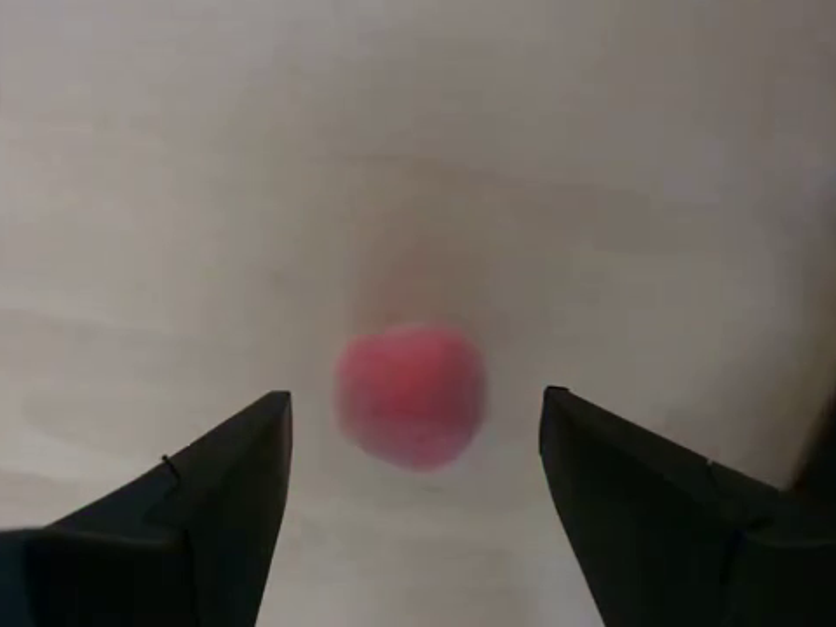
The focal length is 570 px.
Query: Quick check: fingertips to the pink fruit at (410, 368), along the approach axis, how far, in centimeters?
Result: 3.1 centimetres.
